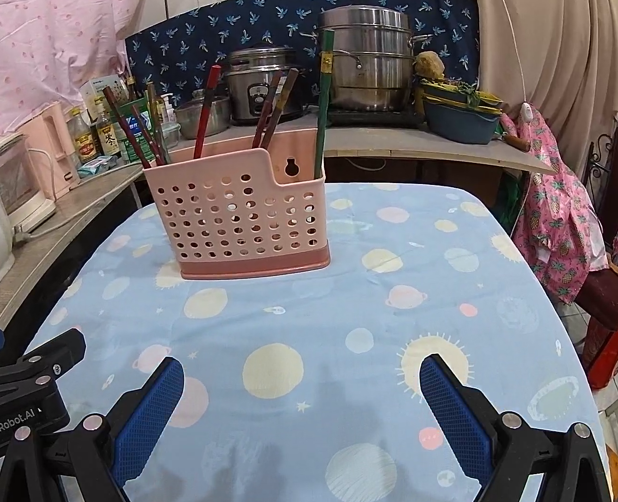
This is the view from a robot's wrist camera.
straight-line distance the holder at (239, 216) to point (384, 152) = 16.9 inches
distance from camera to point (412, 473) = 5.9 inches
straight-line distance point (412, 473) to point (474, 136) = 30.7 inches
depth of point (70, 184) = 22.5 inches
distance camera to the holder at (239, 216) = 11.6 inches
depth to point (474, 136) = 25.7 inches
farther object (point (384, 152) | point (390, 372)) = point (384, 152)
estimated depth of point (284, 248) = 12.6 inches
